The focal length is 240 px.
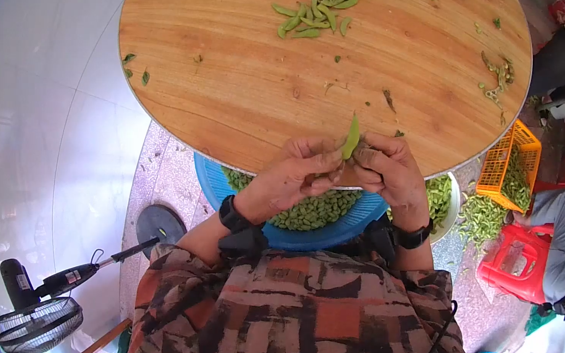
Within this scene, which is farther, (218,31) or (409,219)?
(218,31)

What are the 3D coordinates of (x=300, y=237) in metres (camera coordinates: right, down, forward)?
(0.034, 0.117, 0.443)

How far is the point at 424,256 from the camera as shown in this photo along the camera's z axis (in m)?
0.31

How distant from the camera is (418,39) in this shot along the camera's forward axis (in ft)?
1.03

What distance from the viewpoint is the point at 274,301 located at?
0.829ft

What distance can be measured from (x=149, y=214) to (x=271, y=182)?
129.8cm

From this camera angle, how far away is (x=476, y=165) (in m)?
0.98

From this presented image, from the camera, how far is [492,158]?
2.985 ft

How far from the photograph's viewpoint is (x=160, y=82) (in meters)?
0.38

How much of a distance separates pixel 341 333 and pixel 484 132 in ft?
1.33

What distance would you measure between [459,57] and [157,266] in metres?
0.63

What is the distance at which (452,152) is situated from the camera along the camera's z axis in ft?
1.04

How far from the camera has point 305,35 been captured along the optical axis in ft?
1.11

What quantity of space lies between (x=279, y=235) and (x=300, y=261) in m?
0.14

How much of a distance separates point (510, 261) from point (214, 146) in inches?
73.32

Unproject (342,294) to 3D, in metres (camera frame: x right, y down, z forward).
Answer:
(0.072, 0.151, 0.263)

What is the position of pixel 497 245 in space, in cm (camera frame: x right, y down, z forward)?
(131.0, 46.8, 94.7)

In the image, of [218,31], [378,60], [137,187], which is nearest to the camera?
[378,60]

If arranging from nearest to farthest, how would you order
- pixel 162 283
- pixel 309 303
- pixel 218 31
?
pixel 309 303
pixel 162 283
pixel 218 31

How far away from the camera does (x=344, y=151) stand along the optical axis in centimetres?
25.5

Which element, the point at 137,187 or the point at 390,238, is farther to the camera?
the point at 137,187

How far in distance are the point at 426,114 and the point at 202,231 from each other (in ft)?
1.30

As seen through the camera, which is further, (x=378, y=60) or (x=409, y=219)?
(x=378, y=60)
